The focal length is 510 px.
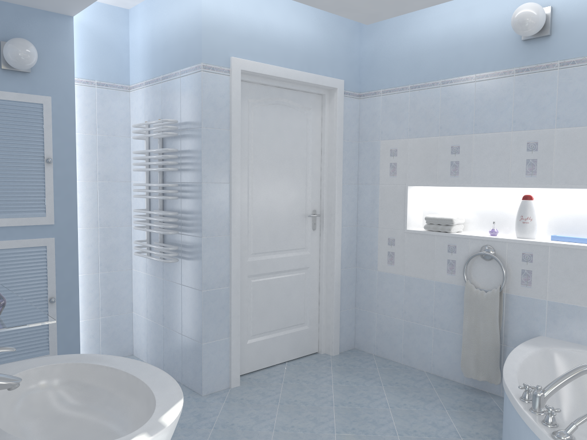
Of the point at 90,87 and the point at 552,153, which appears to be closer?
the point at 552,153

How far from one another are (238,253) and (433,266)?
4.47ft

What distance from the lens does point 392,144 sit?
3.78 m

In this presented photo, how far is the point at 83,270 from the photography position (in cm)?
363

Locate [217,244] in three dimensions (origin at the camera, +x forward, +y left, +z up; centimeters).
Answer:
(319, 48, -15)

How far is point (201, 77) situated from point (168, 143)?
55cm

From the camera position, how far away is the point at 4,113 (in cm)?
306

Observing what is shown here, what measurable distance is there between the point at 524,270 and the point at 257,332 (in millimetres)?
1800

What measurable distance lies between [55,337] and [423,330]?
98.8 inches

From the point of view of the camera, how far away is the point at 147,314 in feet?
12.2

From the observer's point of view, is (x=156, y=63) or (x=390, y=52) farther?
(x=390, y=52)

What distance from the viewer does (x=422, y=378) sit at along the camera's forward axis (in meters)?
3.52

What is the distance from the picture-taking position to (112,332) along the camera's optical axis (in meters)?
3.81

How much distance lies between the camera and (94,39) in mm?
3584

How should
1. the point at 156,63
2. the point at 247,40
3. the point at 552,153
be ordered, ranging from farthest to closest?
1. the point at 156,63
2. the point at 247,40
3. the point at 552,153

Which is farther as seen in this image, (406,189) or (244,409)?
(406,189)

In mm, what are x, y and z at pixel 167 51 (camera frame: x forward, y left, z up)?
(3342, 831, 1106)

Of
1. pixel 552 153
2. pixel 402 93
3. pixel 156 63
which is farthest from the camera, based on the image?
pixel 402 93

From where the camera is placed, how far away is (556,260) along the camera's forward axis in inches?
116

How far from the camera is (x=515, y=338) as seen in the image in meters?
3.14

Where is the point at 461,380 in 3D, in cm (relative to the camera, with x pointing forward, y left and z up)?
(343, -114, -108)

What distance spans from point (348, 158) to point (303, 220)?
610mm

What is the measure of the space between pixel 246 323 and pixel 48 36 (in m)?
2.26
